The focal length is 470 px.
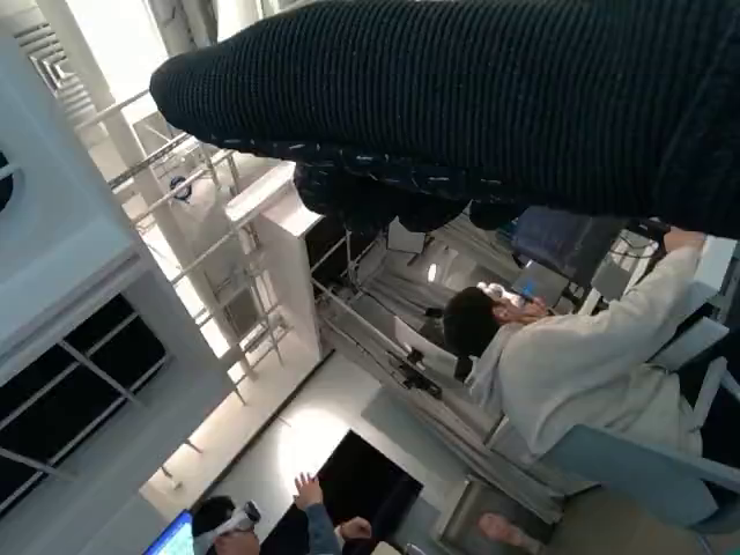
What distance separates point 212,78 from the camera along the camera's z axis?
8.3 cm

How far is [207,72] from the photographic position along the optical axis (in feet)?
0.275

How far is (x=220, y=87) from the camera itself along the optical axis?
0.083 m

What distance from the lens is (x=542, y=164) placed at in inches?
2.57

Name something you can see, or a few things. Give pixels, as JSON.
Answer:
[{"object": "glove", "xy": [463, 104]}]

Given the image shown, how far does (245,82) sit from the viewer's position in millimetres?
80
